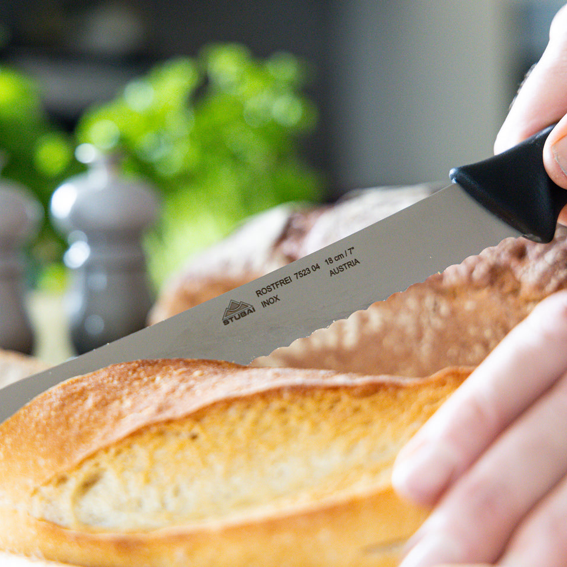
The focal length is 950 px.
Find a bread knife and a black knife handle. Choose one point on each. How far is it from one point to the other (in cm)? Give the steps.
Bread knife: pixel (319, 284), depth ~ 29.3 cm
Black knife handle: pixel (518, 187), depth ~ 29.8 cm
Difference across the image ~ 7.0 cm
Depth difference = 29.8 - 29.3 = 0.5 cm
Distance = sqrt(difference across the image**2 + depth difference**2) = sqrt(7.0**2 + 0.5**2) = 7.0 cm
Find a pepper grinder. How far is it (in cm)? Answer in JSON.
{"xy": [105, 249], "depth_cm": 51.4}
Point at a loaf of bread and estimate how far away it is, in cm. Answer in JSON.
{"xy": [276, 244], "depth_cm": 43.0}
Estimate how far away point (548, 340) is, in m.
0.26
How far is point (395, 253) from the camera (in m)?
0.29
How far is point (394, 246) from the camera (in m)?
0.29
